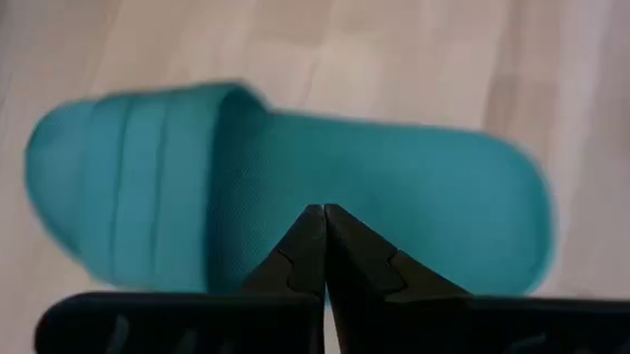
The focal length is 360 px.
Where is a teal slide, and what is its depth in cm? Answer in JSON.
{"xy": [178, 175], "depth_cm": 14.7}
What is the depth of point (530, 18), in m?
0.197
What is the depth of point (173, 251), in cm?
14.3
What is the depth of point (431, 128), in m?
0.163
